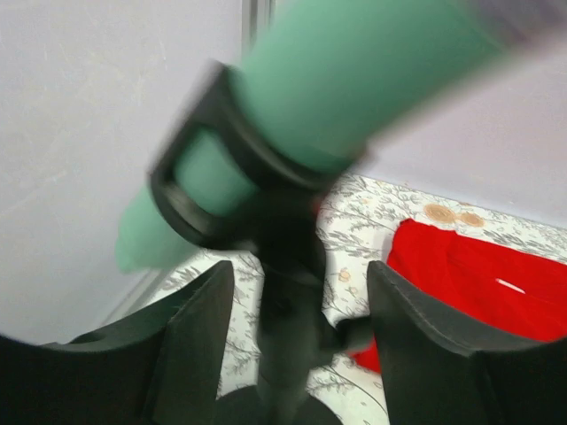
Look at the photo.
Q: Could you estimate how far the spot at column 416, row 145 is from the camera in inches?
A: 19.2
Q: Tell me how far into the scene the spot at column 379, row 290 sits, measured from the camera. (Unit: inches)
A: 4.8
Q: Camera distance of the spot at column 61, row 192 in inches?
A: 10.7
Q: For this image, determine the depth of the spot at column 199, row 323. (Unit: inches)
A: 3.9
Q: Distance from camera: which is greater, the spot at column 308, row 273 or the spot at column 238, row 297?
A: spot at column 238, row 297
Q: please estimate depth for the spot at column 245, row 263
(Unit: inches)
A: 14.6
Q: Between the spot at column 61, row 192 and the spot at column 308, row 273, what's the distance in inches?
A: 9.1
